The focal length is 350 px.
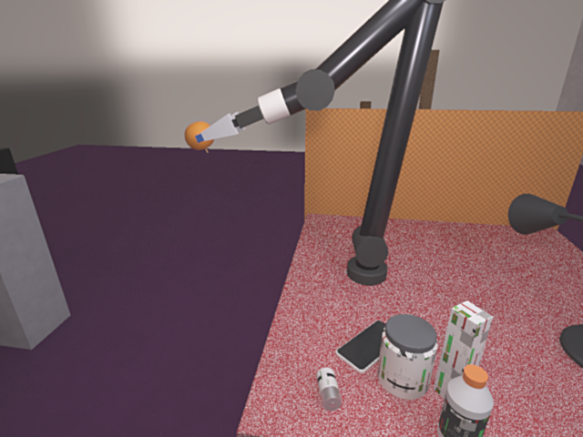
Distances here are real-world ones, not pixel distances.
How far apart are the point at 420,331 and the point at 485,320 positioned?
0.341 feet

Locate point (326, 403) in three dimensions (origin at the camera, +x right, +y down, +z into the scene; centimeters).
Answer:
(5.8, 30.4, 57.0)

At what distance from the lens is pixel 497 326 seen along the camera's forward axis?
76.2 centimetres

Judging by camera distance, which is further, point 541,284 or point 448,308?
point 541,284

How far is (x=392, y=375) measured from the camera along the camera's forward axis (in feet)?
1.926

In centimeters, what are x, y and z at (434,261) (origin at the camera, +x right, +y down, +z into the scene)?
(41.7, 12.6, 101.1)

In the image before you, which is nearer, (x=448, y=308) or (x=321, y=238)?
(x=448, y=308)

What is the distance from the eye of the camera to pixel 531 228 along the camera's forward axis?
812 mm

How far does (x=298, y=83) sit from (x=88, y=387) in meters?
1.451

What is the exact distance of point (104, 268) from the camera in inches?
88.08

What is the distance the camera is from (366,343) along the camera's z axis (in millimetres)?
707

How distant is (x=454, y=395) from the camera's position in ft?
1.617

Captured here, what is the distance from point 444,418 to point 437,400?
0.283 feet

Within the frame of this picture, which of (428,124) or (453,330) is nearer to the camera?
(453,330)

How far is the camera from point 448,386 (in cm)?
51.0

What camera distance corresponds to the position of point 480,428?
1.597ft

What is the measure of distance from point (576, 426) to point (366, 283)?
1.512 ft
